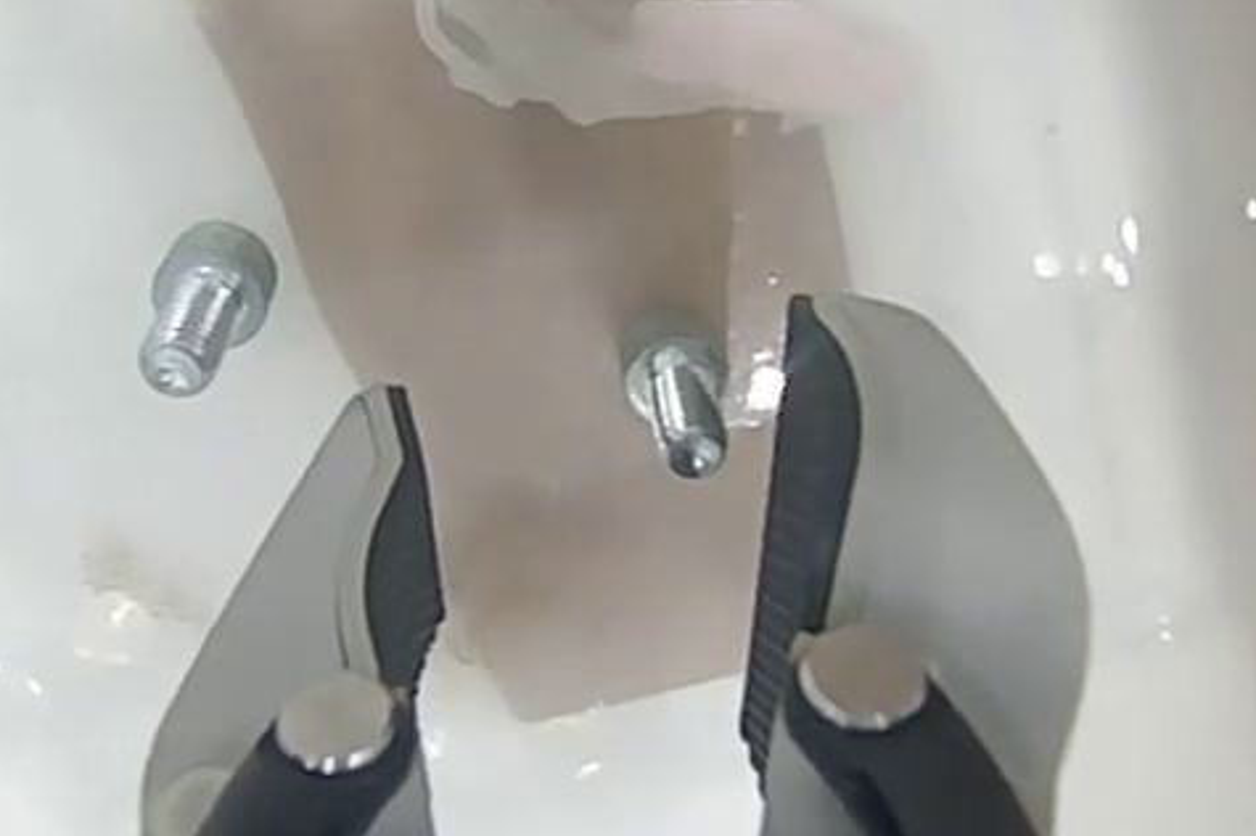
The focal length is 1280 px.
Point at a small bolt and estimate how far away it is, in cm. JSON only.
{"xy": [215, 287], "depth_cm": 14.2}
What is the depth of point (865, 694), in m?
0.088
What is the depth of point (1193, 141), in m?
0.141
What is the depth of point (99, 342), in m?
0.151
